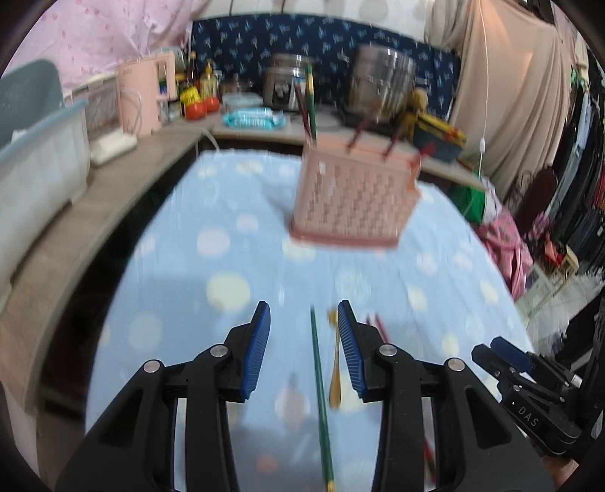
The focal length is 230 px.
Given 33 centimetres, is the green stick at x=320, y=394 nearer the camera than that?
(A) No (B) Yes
(B) Yes
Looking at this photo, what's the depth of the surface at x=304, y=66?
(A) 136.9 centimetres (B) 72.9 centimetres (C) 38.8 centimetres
(B) 72.9 centimetres
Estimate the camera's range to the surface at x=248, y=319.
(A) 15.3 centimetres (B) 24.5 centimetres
(B) 24.5 centimetres
